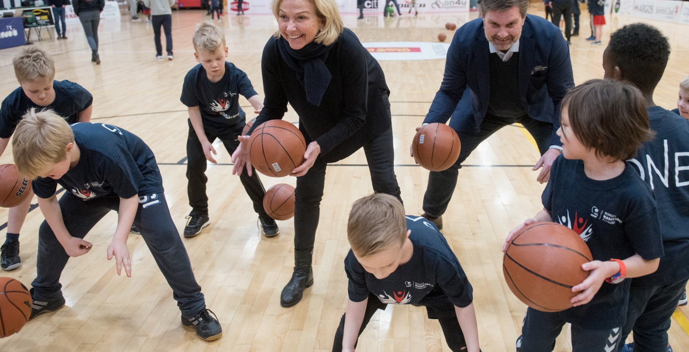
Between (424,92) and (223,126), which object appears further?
(424,92)

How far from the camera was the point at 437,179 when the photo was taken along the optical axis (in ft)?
12.8

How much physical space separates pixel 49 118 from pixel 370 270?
1.60 metres

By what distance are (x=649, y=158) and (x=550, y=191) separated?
37cm

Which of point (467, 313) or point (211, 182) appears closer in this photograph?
point (467, 313)

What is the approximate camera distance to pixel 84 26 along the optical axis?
1198 cm

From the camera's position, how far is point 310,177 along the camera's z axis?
3.12m

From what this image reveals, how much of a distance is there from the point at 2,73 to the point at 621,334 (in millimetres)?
12087

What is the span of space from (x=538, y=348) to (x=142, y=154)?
2.19 meters

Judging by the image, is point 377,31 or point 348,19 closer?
point 377,31

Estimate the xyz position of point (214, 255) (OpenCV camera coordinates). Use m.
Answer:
(-0.94, 0.57, 3.98)

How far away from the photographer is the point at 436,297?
2.26 m

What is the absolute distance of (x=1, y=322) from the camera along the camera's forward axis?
2.85 metres

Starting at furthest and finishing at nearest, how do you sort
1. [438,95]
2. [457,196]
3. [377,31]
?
[377,31] → [457,196] → [438,95]

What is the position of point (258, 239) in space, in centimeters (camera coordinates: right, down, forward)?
(-66, 49, 421)

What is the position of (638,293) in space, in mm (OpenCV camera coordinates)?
(1120, 448, 2035)

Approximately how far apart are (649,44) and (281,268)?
2621mm

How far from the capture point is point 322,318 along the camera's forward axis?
319 cm

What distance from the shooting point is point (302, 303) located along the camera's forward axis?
334cm

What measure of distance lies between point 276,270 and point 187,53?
34.9 ft

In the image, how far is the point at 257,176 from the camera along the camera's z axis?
4.04 metres

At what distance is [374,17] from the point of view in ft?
72.4

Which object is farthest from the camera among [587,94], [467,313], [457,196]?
[457,196]
